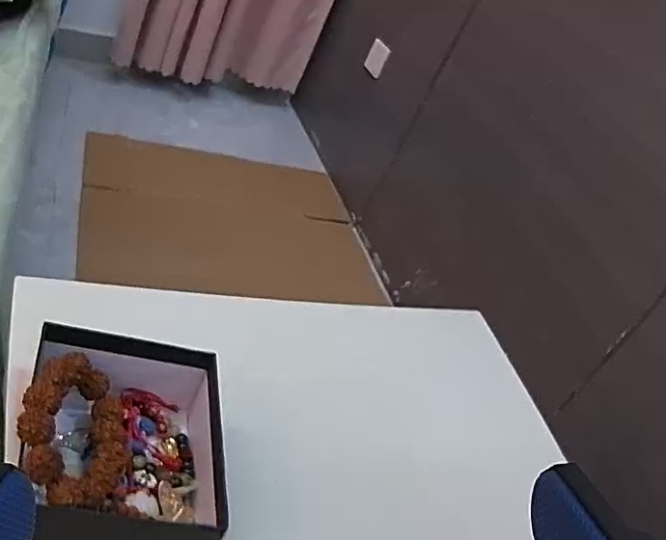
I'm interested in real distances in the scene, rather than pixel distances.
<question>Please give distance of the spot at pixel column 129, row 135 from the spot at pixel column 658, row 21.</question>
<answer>1.25 metres.</answer>
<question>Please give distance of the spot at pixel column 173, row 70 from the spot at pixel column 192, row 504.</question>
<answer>1.59 metres.</answer>
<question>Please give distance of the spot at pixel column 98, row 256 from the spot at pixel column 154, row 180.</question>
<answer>0.32 metres.</answer>
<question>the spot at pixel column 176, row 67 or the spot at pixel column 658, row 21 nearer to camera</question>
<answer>The spot at pixel column 658, row 21.</answer>
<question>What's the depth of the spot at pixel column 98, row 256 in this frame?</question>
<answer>1.09 metres.</answer>
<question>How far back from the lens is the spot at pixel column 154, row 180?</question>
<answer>1.35 metres.</answer>
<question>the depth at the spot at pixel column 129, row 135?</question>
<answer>1.46 metres.</answer>
